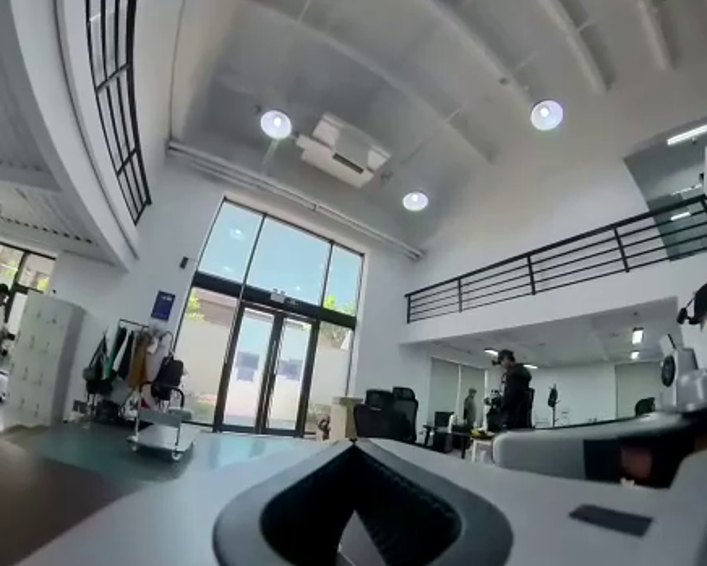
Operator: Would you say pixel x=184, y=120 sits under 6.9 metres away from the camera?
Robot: Yes
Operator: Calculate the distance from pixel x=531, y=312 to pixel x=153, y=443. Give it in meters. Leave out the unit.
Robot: 5.72
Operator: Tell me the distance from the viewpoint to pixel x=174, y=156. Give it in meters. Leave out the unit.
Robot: 4.08
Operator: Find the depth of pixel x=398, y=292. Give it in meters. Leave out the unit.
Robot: 6.39
